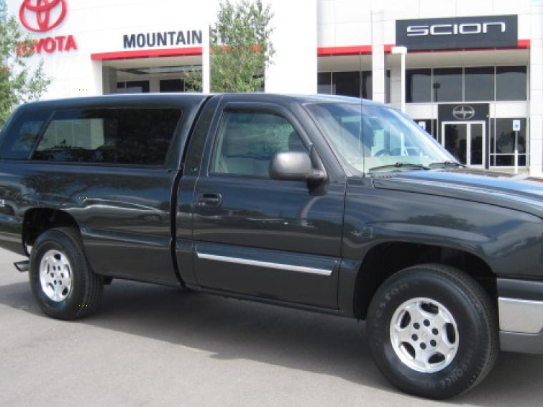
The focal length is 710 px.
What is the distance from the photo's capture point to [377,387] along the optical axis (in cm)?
470

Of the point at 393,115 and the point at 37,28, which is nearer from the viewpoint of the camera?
the point at 393,115

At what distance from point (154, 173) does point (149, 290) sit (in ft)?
8.40

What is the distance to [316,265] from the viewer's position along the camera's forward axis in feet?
15.8

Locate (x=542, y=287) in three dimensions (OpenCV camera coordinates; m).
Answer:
(1.56, 0.48, 4.02)

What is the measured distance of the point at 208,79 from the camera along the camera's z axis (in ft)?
63.1

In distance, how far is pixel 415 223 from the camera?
4408 millimetres

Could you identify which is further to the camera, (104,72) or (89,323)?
(104,72)

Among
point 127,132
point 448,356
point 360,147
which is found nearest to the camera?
point 448,356

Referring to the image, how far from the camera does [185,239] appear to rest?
5.51m

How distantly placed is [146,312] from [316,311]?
2545mm

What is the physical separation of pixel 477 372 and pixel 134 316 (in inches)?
141

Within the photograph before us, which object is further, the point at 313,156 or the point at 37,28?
the point at 37,28

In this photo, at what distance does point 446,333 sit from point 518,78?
3729 cm

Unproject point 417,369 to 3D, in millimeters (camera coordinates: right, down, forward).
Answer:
(926, 1052, 4465)

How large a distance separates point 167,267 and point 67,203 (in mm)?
1265

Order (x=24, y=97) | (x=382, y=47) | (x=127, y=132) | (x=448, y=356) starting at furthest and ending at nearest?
1. (x=382, y=47)
2. (x=24, y=97)
3. (x=127, y=132)
4. (x=448, y=356)

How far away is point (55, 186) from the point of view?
6423mm

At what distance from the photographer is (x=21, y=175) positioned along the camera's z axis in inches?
265

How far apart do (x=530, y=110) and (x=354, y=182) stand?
33.2 meters

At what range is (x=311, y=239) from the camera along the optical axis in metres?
4.84

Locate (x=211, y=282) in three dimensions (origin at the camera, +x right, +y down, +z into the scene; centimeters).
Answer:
(-45, 60, 541)

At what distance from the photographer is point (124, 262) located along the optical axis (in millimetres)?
5984
